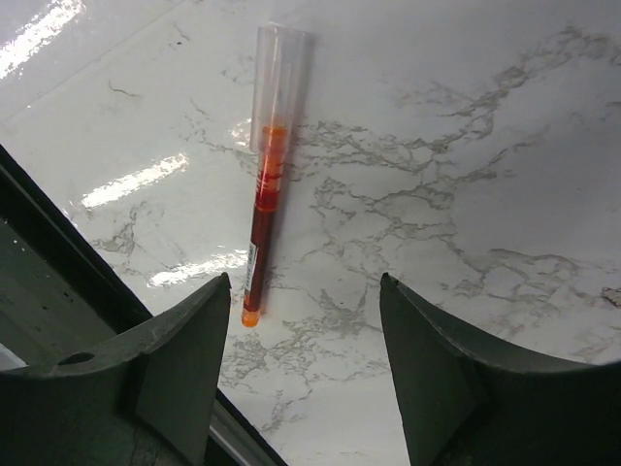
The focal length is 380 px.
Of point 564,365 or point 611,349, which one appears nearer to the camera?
point 564,365

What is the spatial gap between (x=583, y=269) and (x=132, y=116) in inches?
7.34

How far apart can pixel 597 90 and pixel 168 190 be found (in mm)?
159

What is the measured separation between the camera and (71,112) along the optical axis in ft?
0.508

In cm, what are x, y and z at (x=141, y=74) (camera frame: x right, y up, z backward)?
(-6.2, 5.9, -13.9)

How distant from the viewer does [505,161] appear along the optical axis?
128mm

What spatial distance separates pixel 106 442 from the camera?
0.203 feet

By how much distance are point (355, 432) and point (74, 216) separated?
0.716 ft

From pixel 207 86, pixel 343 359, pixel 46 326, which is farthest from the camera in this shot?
pixel 46 326

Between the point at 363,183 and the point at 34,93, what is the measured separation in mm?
139

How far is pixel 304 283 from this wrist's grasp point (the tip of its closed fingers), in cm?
3.5

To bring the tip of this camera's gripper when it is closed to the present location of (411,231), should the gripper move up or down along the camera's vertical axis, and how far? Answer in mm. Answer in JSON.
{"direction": "up", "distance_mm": 22}

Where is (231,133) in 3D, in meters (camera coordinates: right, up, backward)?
(-0.029, 0.038, -0.145)

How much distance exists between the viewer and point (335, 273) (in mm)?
175

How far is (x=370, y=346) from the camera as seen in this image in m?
0.199

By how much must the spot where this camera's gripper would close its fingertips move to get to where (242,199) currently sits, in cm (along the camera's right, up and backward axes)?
(-2.6, 3.5, -1.3)

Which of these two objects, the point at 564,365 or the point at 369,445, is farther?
the point at 369,445

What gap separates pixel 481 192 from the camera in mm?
136

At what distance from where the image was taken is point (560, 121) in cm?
11.7

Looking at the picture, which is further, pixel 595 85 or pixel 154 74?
pixel 154 74

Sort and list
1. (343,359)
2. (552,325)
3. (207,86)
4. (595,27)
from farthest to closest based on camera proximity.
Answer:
(343,359) > (552,325) > (207,86) > (595,27)

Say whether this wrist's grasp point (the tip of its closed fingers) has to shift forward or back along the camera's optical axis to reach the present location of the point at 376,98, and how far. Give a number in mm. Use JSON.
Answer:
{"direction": "back", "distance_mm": 24}

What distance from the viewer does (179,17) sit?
4.88 inches

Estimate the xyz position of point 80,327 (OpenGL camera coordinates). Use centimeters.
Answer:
(-15.2, -6.2, -24.9)

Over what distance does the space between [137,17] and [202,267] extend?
4.38 inches

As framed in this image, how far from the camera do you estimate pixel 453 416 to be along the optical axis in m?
0.075

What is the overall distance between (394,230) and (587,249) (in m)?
0.071
